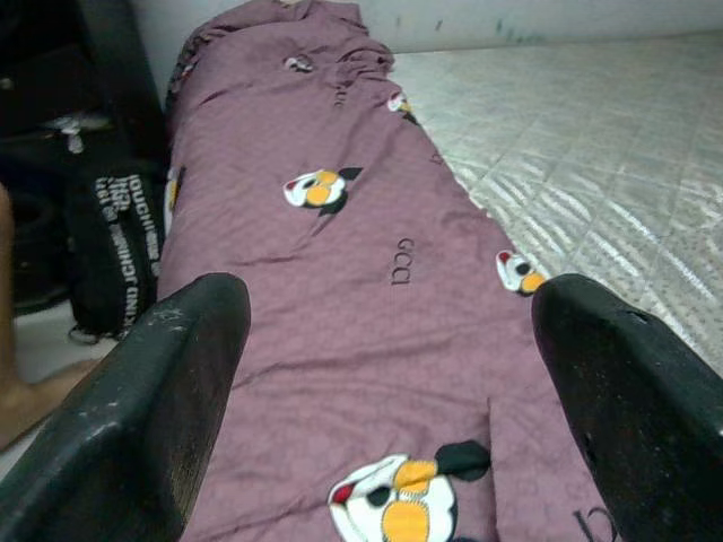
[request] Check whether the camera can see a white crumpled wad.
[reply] no
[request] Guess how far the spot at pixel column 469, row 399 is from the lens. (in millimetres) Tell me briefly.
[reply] Depth: 428mm.
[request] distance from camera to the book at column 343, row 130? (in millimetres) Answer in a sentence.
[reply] I don't see a book.
